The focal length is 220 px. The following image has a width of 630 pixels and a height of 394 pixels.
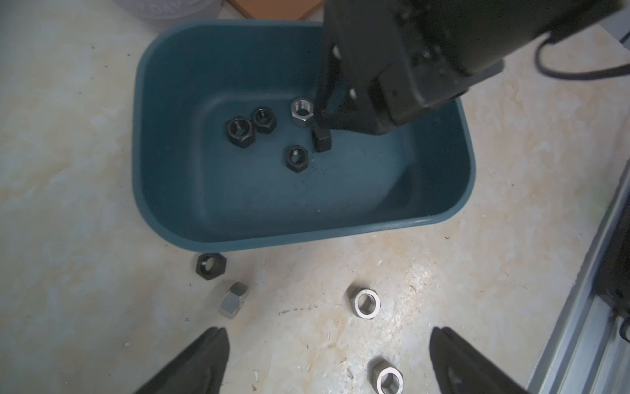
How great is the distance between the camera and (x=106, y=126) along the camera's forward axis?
0.200 metres

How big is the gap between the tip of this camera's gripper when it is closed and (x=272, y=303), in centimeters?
10.8

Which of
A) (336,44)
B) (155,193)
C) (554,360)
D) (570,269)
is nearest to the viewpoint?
(336,44)

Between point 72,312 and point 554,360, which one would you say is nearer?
point 72,312

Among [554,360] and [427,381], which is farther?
[554,360]

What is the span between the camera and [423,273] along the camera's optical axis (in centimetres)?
21.5

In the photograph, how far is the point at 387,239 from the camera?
0.710 feet

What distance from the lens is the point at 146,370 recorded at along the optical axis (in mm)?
168

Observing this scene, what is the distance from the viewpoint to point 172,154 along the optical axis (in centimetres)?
17.3

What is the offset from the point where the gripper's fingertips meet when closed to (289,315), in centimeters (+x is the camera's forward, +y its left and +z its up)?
(9.5, 2.8, -3.7)

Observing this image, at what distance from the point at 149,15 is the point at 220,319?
24.5 centimetres

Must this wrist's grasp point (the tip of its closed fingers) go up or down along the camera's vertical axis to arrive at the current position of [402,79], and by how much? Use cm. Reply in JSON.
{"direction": "up", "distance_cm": 9.4}

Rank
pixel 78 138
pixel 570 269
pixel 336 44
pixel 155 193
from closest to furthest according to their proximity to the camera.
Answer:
1. pixel 336 44
2. pixel 155 193
3. pixel 78 138
4. pixel 570 269

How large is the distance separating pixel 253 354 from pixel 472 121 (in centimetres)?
32.3

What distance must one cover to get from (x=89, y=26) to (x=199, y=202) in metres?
0.203

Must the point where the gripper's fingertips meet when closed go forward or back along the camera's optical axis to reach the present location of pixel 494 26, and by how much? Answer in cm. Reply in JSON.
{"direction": "back", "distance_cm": 1.8}

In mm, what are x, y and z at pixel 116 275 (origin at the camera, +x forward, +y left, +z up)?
(178, 166, -52)

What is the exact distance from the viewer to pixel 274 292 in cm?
19.2

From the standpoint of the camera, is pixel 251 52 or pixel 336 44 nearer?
pixel 336 44

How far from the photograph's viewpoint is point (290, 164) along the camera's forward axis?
206 millimetres

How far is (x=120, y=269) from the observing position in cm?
17.9

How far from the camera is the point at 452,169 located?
0.183 m

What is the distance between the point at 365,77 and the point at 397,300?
0.598ft

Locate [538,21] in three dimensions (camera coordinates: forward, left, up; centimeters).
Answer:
(7.2, -7.1, 5.7)

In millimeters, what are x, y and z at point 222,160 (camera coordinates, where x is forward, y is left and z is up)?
(206, 93, 40)

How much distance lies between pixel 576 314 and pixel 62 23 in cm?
58.3

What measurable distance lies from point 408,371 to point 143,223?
0.853 feet
